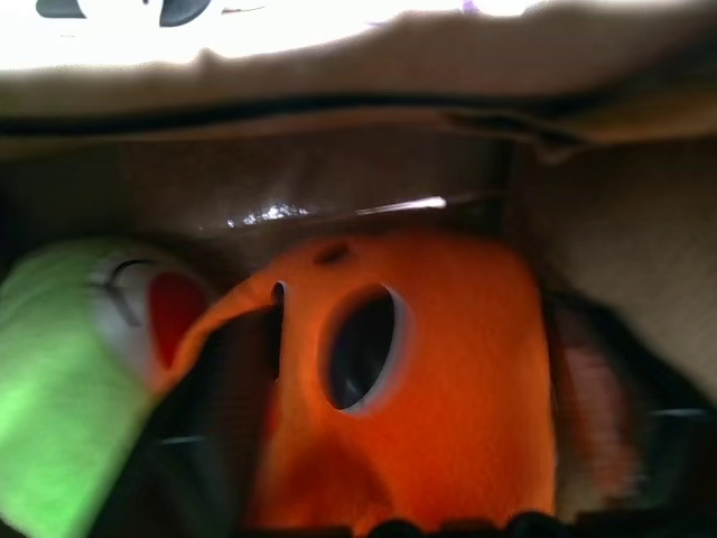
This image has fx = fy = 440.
Prompt: Find the real distance, not the image one, between the surface at 223,368 and the surface at 149,420. (Unit: centimeters)
Response: 1.6 cm

Prompt: Length of the straight line joining the orange toy at 415,381 and the surface at 282,278 (centimeters)?
Response: 4.1 cm

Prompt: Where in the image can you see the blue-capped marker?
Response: Blue-capped marker not found

